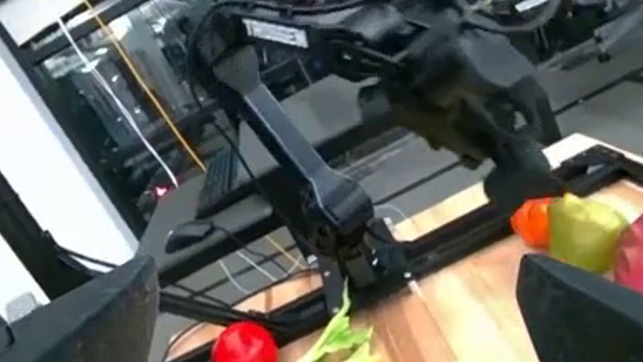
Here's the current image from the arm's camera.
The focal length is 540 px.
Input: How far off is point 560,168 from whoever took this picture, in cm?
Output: 78.2 cm
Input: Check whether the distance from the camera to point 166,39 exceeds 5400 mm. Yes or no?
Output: no
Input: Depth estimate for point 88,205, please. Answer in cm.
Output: 345.2 cm
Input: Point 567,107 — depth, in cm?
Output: 310.5 cm
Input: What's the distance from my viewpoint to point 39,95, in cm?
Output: 335.2 cm
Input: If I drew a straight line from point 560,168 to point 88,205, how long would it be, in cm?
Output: 326.6 cm
